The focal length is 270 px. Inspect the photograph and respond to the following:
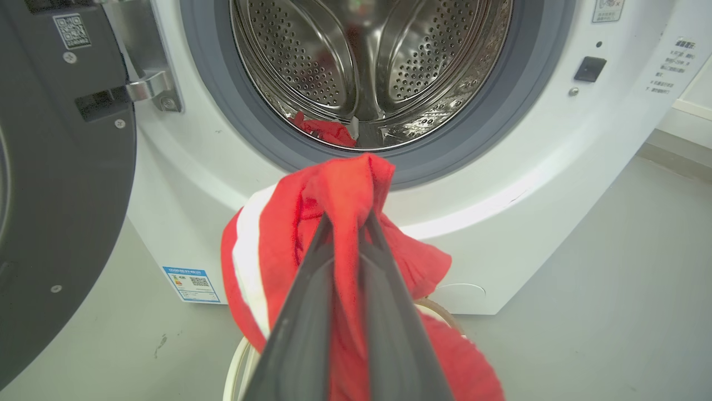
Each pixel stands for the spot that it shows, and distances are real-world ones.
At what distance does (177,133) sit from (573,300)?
2.685 feet

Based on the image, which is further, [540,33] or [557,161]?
[557,161]

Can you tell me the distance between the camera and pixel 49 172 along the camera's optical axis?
196mm

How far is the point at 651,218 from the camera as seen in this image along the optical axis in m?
0.843

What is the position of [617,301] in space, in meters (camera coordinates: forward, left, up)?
(0.604, -0.615, -0.252)

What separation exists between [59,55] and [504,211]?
1.465 feet

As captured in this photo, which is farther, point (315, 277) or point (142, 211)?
point (142, 211)

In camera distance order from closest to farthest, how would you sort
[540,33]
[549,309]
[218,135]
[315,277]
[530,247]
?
[315,277] → [540,33] → [218,135] → [530,247] → [549,309]

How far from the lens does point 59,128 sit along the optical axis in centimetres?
19.3

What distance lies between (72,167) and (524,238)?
50.2cm

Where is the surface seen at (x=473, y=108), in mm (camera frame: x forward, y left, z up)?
(330, -145, 103)

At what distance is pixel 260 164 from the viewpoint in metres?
0.329

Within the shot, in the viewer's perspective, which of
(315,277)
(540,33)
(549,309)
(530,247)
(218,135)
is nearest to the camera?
(315,277)

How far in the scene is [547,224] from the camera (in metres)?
0.362

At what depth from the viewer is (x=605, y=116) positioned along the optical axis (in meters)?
0.268

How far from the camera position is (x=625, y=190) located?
0.954 m

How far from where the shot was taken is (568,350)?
1.696ft

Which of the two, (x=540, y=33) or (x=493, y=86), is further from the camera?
(x=493, y=86)

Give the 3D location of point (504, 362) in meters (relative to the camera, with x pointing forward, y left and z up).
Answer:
(0.493, -0.280, -0.313)

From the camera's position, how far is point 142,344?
0.468m

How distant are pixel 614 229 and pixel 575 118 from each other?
77.0 cm

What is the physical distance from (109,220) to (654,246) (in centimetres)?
121.6

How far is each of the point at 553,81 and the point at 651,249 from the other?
852mm
